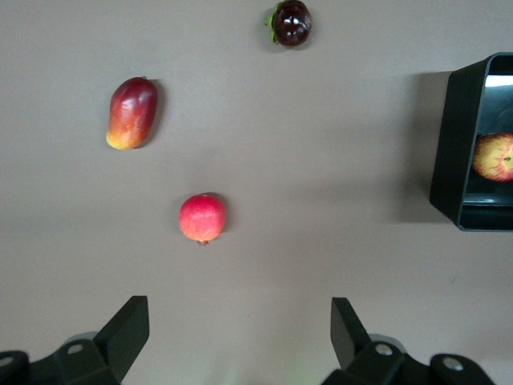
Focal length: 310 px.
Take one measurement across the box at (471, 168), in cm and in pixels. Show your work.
Physical size ≈ 23.5 cm
Edges: (471, 65), (471, 230)
Size in the image = 230 - 65 = 165 px
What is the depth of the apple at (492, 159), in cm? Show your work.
Physical size ≈ 6.9 cm
Edges: (492, 134), (492, 180)
Size in the image = 180 - 134 = 46 px
Depth = focal length × physical size / size in the image = 310 × 6.9 / 46 = 46.5 cm
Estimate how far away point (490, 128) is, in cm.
51.1
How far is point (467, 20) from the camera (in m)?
0.471
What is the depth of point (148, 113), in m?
0.484
